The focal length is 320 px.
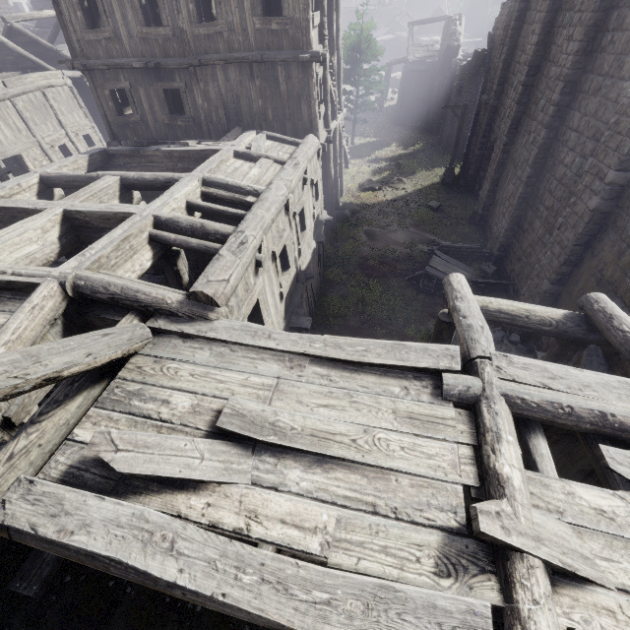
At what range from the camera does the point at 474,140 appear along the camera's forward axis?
20406 mm

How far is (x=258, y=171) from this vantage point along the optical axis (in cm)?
885

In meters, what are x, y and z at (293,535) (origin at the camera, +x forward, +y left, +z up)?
(2.75, 0.19, -1.92)

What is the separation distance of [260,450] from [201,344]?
5.96 feet

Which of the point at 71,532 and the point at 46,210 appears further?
the point at 46,210

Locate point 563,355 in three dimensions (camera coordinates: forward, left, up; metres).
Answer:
(6.11, -4.82, -0.79)

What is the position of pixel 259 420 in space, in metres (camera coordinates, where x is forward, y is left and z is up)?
(3.43, 0.61, -1.15)

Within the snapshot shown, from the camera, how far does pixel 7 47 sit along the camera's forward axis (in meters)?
21.0

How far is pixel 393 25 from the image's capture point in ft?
181

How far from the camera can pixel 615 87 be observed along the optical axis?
8.39m

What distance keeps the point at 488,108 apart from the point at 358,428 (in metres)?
22.5

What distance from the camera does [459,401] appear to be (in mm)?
3566

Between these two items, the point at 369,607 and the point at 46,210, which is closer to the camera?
the point at 369,607

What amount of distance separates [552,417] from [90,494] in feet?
15.4

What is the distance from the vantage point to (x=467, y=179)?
71.2ft

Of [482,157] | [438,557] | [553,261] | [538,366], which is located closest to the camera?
[438,557]

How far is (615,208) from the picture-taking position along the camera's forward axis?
25.8 feet

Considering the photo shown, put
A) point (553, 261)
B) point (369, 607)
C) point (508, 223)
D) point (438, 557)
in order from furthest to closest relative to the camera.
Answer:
1. point (508, 223)
2. point (553, 261)
3. point (438, 557)
4. point (369, 607)

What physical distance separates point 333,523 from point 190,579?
1205 millimetres

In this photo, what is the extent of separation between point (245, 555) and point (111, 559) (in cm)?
140

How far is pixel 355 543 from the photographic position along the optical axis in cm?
268

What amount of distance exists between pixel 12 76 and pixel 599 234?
32.8 metres
